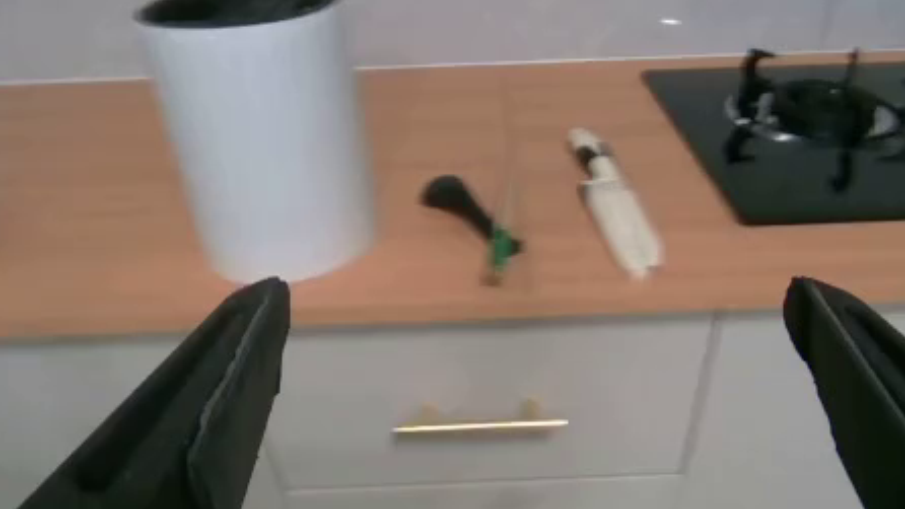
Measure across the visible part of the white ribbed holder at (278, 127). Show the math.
Actual size ≈ 11.4 cm
Endpoints: (174, 150), (359, 111)
Size in the image = √((359 - 174)² + (150 - 111)²) = 189 px
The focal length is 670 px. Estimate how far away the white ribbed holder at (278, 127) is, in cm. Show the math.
Distance from the camera = focal length · actual size / size in the image = 670 · 11.4 / 189 = 40.4 cm
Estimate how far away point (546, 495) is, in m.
0.564
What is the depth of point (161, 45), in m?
0.351
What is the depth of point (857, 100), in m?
0.603
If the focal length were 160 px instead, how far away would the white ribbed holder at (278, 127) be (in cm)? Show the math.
Distance from the camera = focal length · actual size / size in the image = 160 · 11.4 / 189 = 9.7 cm
